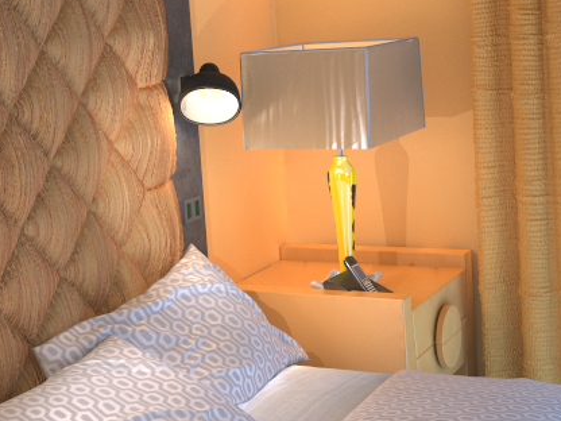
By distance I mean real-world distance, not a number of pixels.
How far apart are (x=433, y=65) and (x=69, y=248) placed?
1597 millimetres

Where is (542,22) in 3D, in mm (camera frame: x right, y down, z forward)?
(814, -586, 3735)

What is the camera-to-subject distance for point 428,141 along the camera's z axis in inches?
164

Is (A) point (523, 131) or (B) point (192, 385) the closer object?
(B) point (192, 385)

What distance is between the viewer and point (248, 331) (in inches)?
130

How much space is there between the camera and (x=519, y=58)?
3744 millimetres

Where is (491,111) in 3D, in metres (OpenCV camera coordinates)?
(0.67, -0.32, 3.85)

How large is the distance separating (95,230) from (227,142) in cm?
94

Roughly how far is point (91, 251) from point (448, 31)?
1.57 m

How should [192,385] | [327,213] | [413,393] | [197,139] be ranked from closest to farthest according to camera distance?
[192,385]
[413,393]
[197,139]
[327,213]

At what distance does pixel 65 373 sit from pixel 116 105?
0.78 m

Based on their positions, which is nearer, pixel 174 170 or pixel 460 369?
pixel 174 170

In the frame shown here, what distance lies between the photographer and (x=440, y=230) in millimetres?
4201

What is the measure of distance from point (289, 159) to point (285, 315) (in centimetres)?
84

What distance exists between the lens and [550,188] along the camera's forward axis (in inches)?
150

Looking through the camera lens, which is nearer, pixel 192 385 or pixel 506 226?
pixel 192 385

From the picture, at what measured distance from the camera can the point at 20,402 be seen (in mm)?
2652

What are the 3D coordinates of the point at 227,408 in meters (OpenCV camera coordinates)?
(-0.13, 0.46, 2.82)

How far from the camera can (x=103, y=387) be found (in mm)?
2769

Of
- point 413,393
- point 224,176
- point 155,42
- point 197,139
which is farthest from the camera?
point 224,176

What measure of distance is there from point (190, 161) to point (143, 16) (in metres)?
0.54

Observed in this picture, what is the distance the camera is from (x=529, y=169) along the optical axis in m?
3.80

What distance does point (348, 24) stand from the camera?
4.20 metres
